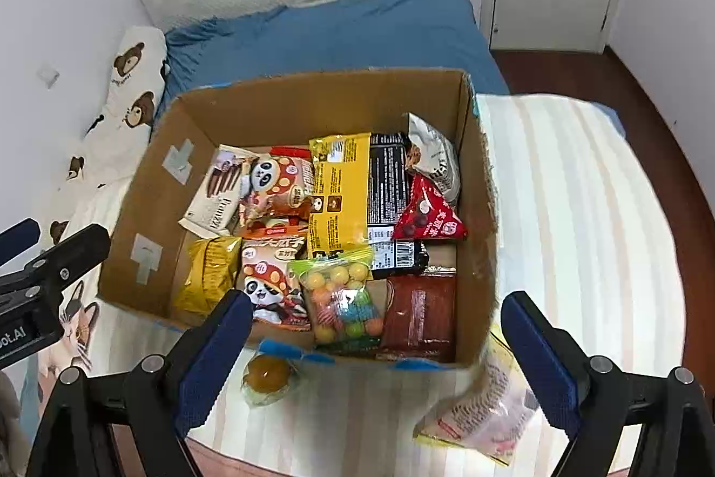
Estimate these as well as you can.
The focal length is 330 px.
<question>Looking through the camera, how would the box at 145,268 have to move, left/right, up/down and forward/back, to end up at the yellow pack at 340,158?</question>
<answer>right by 21.0 centimeters, up by 11.3 centimeters, forward by 3.6 centimeters</answer>
<question>Does the yellow pack have a width below 2 centimeters?</question>
<answer>no</answer>
